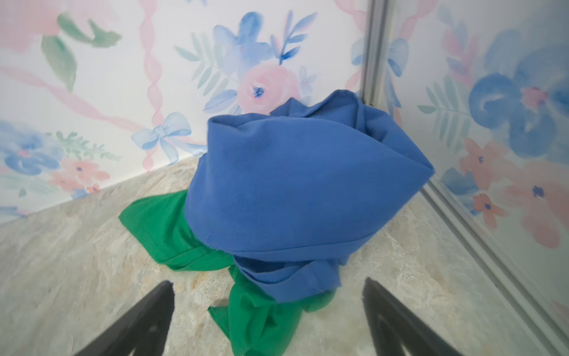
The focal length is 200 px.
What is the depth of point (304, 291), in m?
0.209
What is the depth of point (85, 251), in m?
0.423
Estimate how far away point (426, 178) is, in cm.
25.1
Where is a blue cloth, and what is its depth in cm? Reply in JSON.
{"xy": [305, 177], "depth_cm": 25.8}
